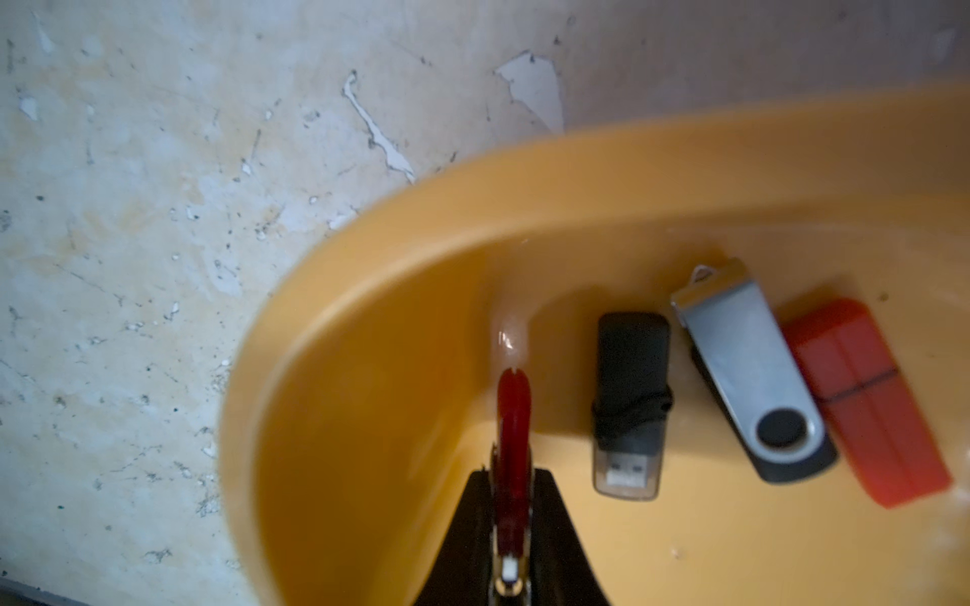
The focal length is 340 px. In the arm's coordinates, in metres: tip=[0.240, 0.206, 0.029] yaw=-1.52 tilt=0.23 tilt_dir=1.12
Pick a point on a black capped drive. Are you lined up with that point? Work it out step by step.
Black capped drive: pixel (630, 388)
Where the gripper would land: (510, 439)
Offset right in the picture ≈ 0.032 m
Offset up in the picture ≈ 0.028 m
Picture right, in the arm's axes = (cos(yaw), sin(yaw)) = (cos(-1.52), sin(-1.52)) = (0.051, -0.999)
Picture up, in the arm's axes = (-sin(yaw), cos(yaw)) = (0.999, 0.051)
Move = offset right × picture right + offset up × picture up = 0.032 × (0.051, -0.999) + 0.028 × (0.999, 0.051) = (0.030, -0.031) m
Target = tip + move = (0.240, 0.206) + (0.030, -0.031) = (0.270, 0.175) m
Distance to move = √(0.030² + (-0.031)²) = 0.043 m
Lined up (within 0.02 m)? 0.043 ≥ 0.02, so no
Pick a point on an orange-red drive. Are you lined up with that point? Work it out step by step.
Orange-red drive: pixel (867, 399)
Where the gripper would land: (510, 439)
Offset right in the picture ≈ 0.085 m
Offset up in the picture ≈ 0.033 m
Picture right, in the arm's axes = (cos(yaw), sin(yaw)) = (cos(-1.52), sin(-1.52)) = (0.051, -0.999)
Picture up, in the arm's axes = (-sin(yaw), cos(yaw)) = (0.999, 0.051)
Move = offset right × picture right + offset up × picture up = 0.085 × (0.051, -0.999) + 0.033 × (0.999, 0.051) = (0.037, -0.083) m
Target = tip + move = (0.240, 0.206) + (0.037, -0.083) = (0.277, 0.123) m
Distance to move = √(0.037² + (-0.083)²) = 0.091 m
Lined up (within 0.02 m)? 0.091 ≥ 0.02, so no
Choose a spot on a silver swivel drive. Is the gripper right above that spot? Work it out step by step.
Silver swivel drive: pixel (745, 368)
Where the gripper would land: (510, 439)
Offset right in the picture ≈ 0.056 m
Offset up in the picture ≈ 0.039 m
Picture right, in the arm's axes = (cos(yaw), sin(yaw)) = (cos(-1.52), sin(-1.52)) = (0.051, -0.999)
Picture up, in the arm's axes = (-sin(yaw), cos(yaw)) = (0.999, 0.051)
Move = offset right × picture right + offset up × picture up = 0.056 × (0.051, -0.999) + 0.039 × (0.999, 0.051) = (0.042, -0.054) m
Target = tip + move = (0.240, 0.206) + (0.042, -0.054) = (0.282, 0.152) m
Distance to move = √(0.042² + (-0.054)²) = 0.068 m
Lined up (within 0.02 m)? 0.068 ≥ 0.02, so no
